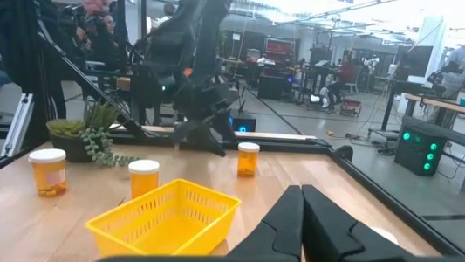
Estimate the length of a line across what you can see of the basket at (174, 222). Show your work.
Actual size ≈ 15.8 cm
Opposite edges: (92, 218), (233, 216)
Size in pixels = √((233 - 92)² + (218 - 216)²) = 141 px
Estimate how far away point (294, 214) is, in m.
0.081
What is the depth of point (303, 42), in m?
4.688
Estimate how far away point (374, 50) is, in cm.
462.1
